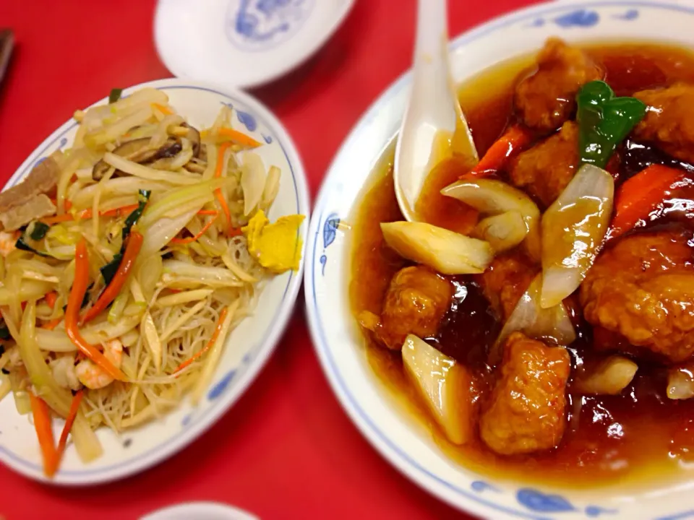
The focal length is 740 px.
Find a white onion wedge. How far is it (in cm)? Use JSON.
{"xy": [575, 232], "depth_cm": 33.8}
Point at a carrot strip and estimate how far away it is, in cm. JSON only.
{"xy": [75, 313], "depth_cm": 38.0}
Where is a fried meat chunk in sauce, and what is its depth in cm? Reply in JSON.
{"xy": [527, 399], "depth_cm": 31.3}
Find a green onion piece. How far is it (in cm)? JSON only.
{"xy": [136, 212], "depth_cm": 38.9}
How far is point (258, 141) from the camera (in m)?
0.421
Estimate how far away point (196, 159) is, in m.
0.426
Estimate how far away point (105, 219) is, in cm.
40.3
